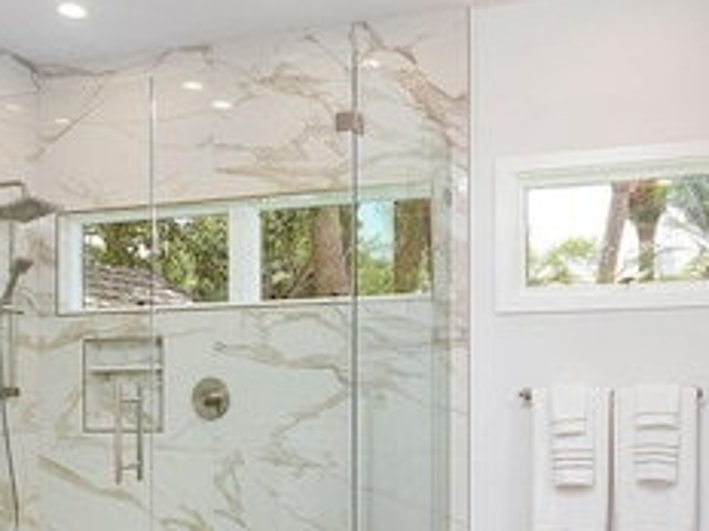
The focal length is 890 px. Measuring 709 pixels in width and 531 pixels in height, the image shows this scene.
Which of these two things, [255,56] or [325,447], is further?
[255,56]

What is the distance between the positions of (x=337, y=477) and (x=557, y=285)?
3.81ft

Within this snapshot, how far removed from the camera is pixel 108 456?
10.6 ft

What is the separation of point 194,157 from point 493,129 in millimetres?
1130

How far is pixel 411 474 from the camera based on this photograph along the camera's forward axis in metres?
3.13

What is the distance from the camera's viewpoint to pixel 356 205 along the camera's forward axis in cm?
304

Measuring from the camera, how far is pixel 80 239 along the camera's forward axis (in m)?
3.41

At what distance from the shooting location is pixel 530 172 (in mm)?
3428

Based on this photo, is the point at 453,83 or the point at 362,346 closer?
the point at 362,346

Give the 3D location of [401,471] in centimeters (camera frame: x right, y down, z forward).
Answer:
(17, 74, 307)

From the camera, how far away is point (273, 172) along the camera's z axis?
323cm

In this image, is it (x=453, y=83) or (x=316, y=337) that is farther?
(x=453, y=83)

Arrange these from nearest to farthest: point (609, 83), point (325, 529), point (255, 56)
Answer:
point (325, 529), point (609, 83), point (255, 56)

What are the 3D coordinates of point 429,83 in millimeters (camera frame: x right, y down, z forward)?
(307, -687, 3615)

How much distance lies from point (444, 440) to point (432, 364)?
309mm

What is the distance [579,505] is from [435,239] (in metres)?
1.12

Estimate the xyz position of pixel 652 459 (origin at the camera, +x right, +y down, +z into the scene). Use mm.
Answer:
(1060, 688, 3012)

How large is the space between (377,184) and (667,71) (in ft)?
3.79

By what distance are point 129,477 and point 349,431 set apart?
2.94 feet

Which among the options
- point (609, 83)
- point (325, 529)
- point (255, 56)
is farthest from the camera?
point (255, 56)

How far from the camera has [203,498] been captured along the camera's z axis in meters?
3.09

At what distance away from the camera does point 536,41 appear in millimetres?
3505

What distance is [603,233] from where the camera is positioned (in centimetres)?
337
